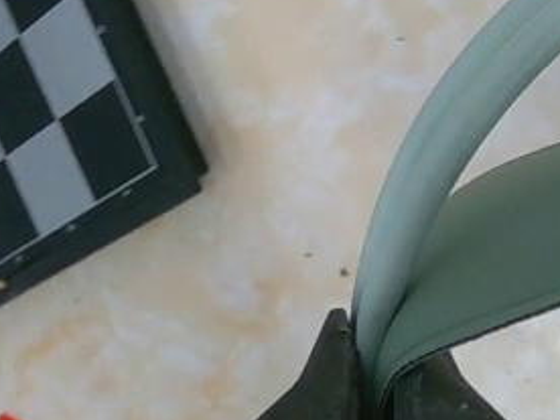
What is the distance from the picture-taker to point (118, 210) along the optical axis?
340 mm

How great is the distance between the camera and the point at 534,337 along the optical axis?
274 mm

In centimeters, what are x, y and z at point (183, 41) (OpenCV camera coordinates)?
(-3.5, -6.2, 33.2)

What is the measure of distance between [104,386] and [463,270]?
0.303 meters

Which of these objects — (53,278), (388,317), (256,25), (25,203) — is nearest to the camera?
(388,317)

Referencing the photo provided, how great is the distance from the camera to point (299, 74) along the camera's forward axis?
1.001ft

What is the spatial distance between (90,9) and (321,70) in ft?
0.297

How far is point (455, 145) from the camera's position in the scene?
4.71 inches

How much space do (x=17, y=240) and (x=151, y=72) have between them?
0.102 m

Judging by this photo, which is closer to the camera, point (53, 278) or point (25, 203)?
point (25, 203)

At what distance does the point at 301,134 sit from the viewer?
310 mm

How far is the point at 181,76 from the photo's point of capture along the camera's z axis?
336 millimetres

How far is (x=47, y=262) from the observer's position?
36.7cm

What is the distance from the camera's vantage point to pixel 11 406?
436 mm

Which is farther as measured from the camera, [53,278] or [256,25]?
[53,278]

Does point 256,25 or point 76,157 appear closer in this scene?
point 256,25

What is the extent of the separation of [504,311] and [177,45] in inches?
9.56

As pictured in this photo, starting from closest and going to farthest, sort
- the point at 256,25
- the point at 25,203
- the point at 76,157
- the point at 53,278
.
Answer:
the point at 256,25 → the point at 76,157 → the point at 25,203 → the point at 53,278

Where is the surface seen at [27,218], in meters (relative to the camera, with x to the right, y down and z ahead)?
(-0.101, 0.003, 0.370)

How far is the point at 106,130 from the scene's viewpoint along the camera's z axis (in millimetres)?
335

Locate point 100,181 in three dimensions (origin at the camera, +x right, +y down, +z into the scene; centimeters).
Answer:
(-6.6, -1.1, 34.2)

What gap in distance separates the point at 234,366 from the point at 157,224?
0.211ft

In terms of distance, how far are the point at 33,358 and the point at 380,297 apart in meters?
0.332
